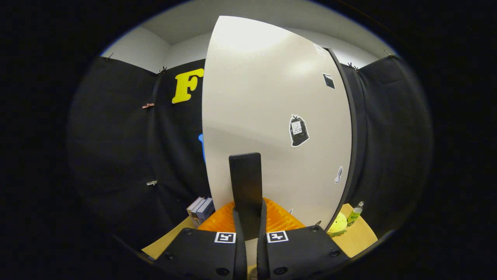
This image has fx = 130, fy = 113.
The point at column 208, row 213 is less than 4 inches from camera, true? No.
